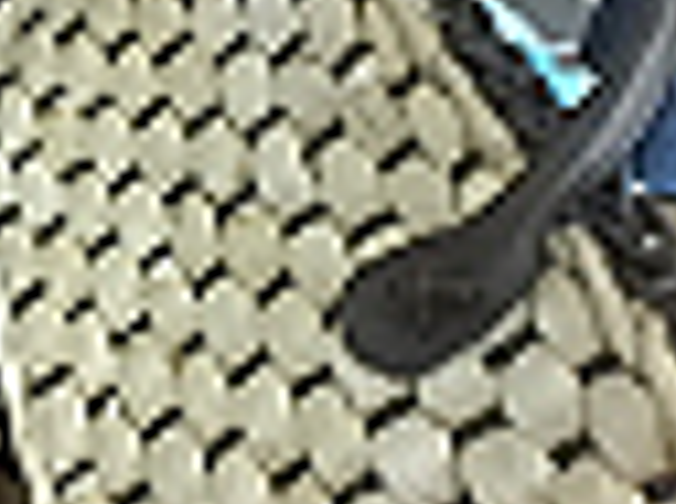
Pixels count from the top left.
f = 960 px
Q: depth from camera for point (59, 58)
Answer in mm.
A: The depth is 286 mm.
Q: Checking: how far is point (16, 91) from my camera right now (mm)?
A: 291 mm, roughly.
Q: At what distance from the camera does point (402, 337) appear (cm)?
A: Estimated at 20.3 cm.
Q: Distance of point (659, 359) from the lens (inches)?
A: Roughly 7.6 in from the viewpoint.
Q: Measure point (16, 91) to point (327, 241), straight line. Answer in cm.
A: About 12.4 cm, straight-line.
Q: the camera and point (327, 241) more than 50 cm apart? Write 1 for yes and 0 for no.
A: 0
